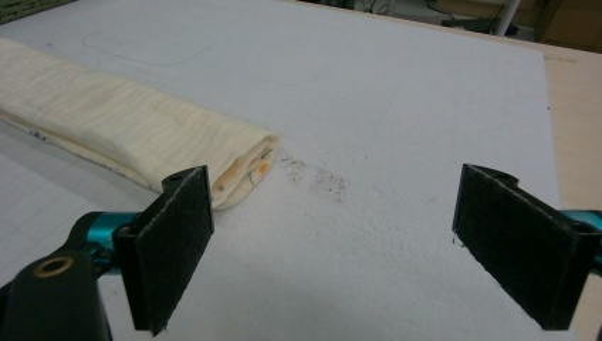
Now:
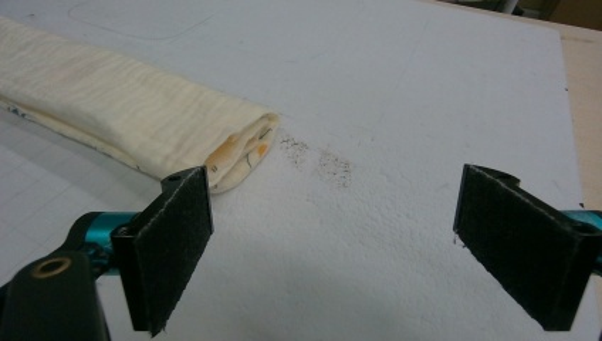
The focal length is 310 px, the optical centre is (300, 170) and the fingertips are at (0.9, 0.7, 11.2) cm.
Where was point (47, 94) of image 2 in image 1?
[69, 121]
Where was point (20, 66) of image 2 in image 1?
[42, 92]
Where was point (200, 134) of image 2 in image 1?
[209, 158]
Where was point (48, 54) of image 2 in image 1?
[67, 81]
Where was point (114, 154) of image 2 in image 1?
[128, 174]
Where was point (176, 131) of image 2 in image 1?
[187, 155]
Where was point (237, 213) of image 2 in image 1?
[240, 227]
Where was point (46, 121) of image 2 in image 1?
[65, 144]
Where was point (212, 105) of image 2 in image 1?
[218, 129]
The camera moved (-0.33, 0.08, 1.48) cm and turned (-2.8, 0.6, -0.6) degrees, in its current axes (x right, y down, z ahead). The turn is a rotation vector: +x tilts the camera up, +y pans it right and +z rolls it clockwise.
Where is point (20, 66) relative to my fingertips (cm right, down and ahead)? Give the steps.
Match in image 1: (42, 92)
Lens distortion: small
Corrected for the turn = (42, 92) rotated by (2.8, -0.6, 0.6) degrees = (34, 72)
Disparity in x = 34 - 20 = 14 px
Pixels from centre = 34 - 300 = -266 px
Depth = (focal length × move right - pixels from centre × move ahead) / disparity = (310 × (-0.33) - (-266) × 1.48) / 14 = (-102.3 - (-393.68)) / 14 = 291.38 / 14 = 20.8 cm
Right of the camera ≈ -19.0 cm
Down from the camera ≈ -7.1 cm
From the fingertips = (right, down, depth) - fingertips = (-19.0, -7.1, 20.8) - (0.9, 0.7, 11.2) = (-19.9, -7.8, 9.6) cm
Between the fingers? no
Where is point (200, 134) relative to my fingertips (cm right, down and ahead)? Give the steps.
Match in image 1: (209, 158)
Lens distortion: small
Corrected for the turn = (209, 158) rotated by (2.8, -0.6, 0.6) degrees = (205, 142)
Disparity in y = 142 - 134 = 8 px, too small to triangulate
Estimated depth ≈ 16.3 cm
Right of the camera = (x - centre x) × depth / focal length = (200 - 300) × 16.3 / 310 = -5.3 cm
Down from the camera = (y - centre y) × depth / focal length = (134 - 170) × 16.3 / 310 = -1.9 cm
From the fingertips = (right, down, depth) - fingertips = (-5.3, -1.9, 16.3) - (0.9, 0.7, 11.2) = (-6.2, -2.6, 5.1) cm
Between the fingers? no
